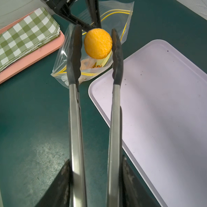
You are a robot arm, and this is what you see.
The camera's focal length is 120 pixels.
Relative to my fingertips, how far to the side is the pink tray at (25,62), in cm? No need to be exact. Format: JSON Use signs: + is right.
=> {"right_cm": -24}
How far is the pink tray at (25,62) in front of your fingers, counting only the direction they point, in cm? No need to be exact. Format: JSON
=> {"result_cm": 34}
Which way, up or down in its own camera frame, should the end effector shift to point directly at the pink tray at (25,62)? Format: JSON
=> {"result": "up"}
